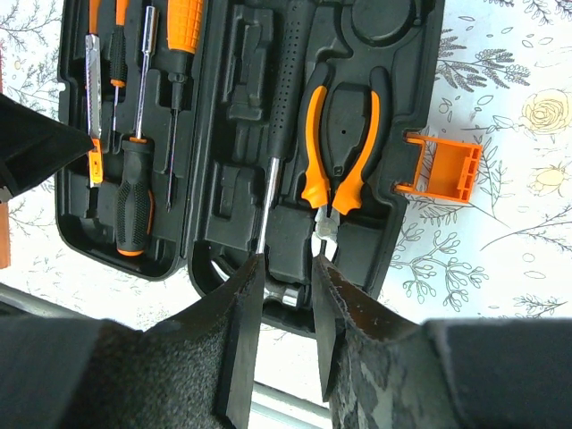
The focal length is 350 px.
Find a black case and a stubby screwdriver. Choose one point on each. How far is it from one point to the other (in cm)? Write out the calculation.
Black case: at (358, 36), depth ≈ 22.0 cm
Stubby screwdriver: at (134, 200), depth ≈ 28.2 cm
Gap across the image ≈ 19.7 cm
Depth gap = 28.2 - 22.0 = 6.2 cm
Straight-line distance = √(gap across the image² + depth gap²) = √(19.7² + 6.2²) = 20.7 cm
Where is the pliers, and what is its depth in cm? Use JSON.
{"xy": [316, 189], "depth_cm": 23.1}
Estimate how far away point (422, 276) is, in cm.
23.9
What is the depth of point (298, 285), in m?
0.251
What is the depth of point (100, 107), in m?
0.294
